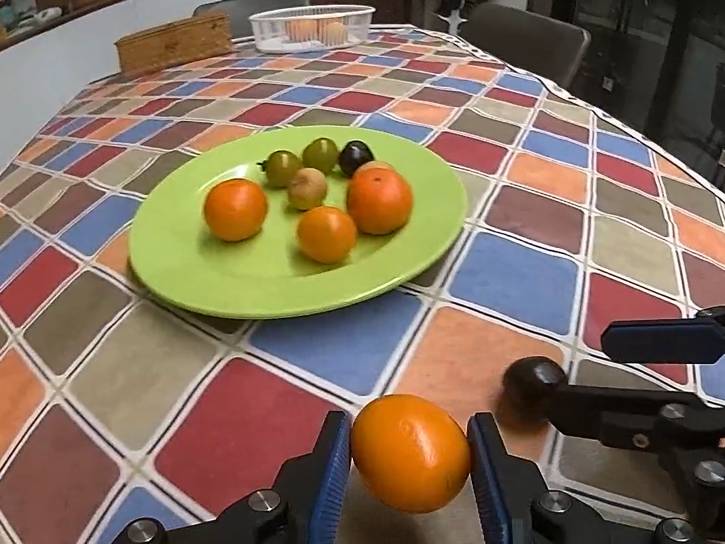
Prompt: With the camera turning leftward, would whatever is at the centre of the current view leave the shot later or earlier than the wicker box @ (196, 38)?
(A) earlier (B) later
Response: (A)

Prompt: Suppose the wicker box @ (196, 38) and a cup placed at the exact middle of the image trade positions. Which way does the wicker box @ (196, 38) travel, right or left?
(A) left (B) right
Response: (B)

